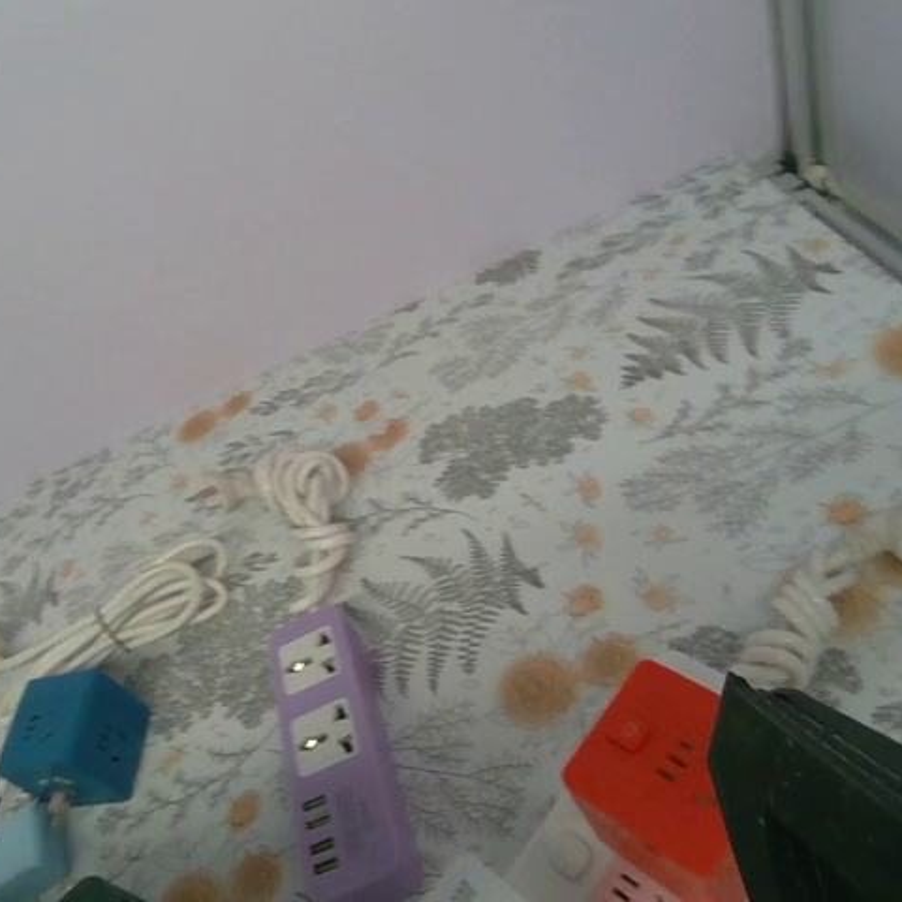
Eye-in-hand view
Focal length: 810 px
> If the gripper was sweeping rightward in the camera view to line up with the red cube socket at (639, 784) and stopped now, which describes its error, overshot or stopped short?
stopped short
> In the image, which direction should the blue cube socket at (81, 722) be nudged to increase its distance from the red cube socket at (639, 784), right or left?
left
> Does the red cube socket at (639, 784) fail to be farther from the camera than the blue cube socket at (81, 722)?
yes
